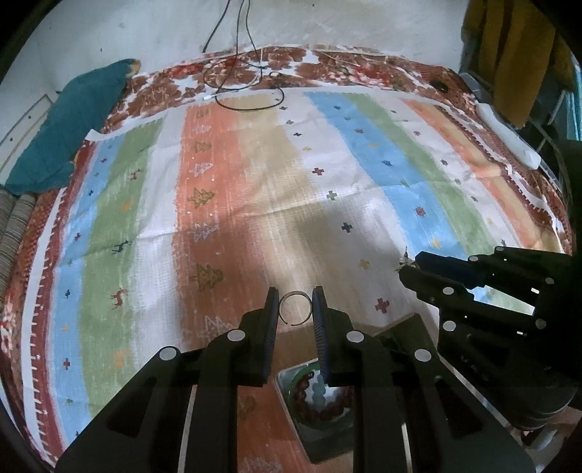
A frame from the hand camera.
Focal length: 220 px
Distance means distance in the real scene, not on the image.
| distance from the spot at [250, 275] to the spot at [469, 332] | 22.3 cm |
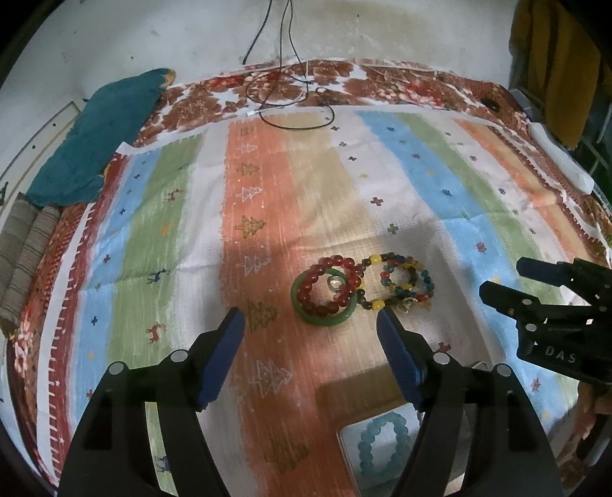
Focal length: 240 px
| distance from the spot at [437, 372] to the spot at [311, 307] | 18.8 cm |
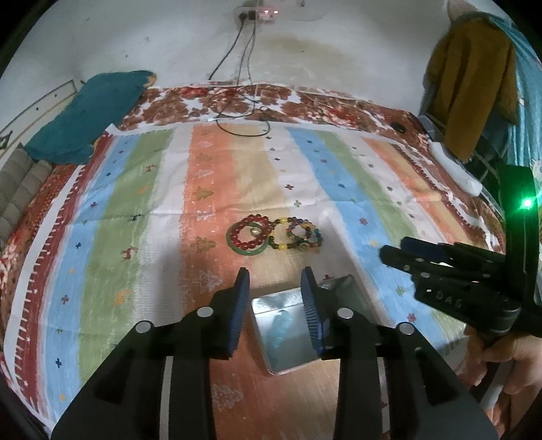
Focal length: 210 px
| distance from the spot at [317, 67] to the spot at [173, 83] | 71.4 cm |
